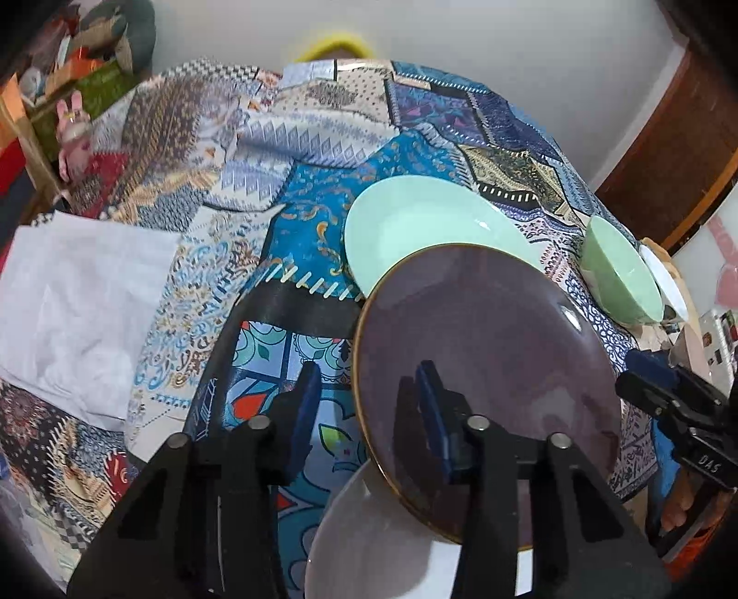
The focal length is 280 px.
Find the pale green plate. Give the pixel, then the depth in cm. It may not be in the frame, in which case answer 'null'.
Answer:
(414, 220), 23.4 cm
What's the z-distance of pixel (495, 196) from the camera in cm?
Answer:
About 28.8 cm
